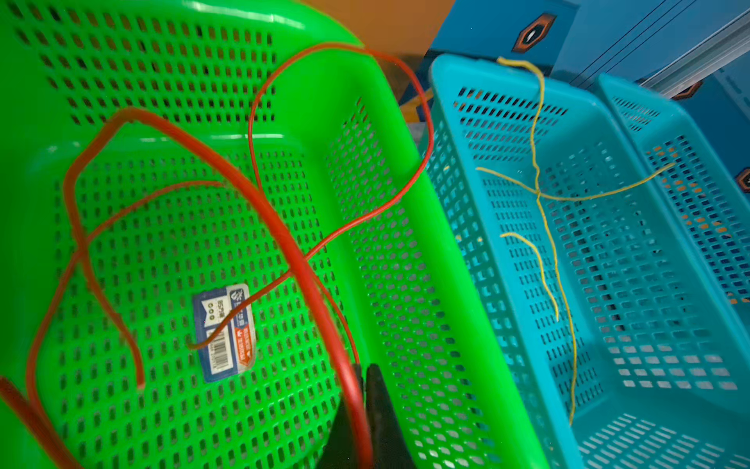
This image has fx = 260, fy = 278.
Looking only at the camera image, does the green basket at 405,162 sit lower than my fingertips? no
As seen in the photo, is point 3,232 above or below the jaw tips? above
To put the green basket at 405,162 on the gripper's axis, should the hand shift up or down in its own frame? up
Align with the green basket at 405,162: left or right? right
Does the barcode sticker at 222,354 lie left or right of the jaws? left
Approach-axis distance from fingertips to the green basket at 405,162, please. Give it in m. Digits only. 0.110
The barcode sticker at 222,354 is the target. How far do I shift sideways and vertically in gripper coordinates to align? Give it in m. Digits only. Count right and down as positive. (-0.095, 0.058)
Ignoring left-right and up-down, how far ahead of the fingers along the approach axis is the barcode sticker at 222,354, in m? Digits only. 0.057
